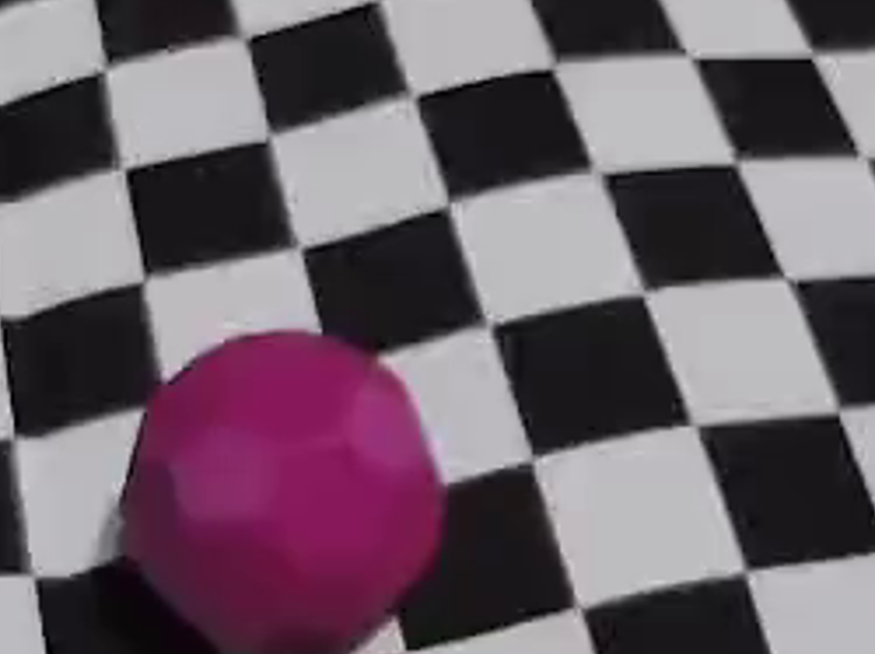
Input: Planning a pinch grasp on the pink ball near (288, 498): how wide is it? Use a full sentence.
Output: A grasp on the pink ball near (288, 498) requires a jaw opening of about 3.3cm.
